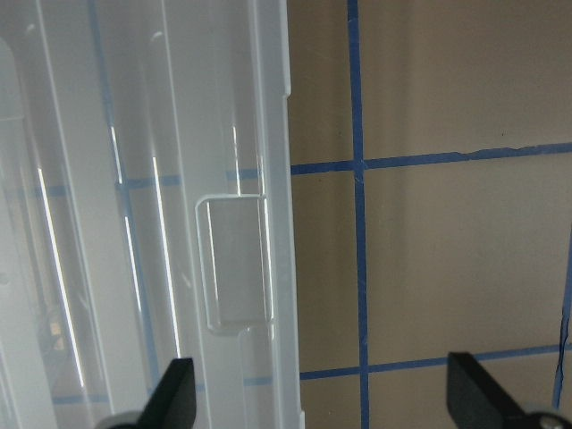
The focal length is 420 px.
Need depth of the spot at pixel (90, 317) from the camera. Reply in plain English.
The depth is 441 mm.
The spot at pixel (318, 67) or the spot at pixel (134, 381): which one is nearer the camera? Reply in plain English.
Going with the spot at pixel (318, 67).
If you measured straight from the spot at pixel (318, 67) to the spot at pixel (134, 381) with a ruler, what would you get? Reply in plain English.
Close to 389 mm.
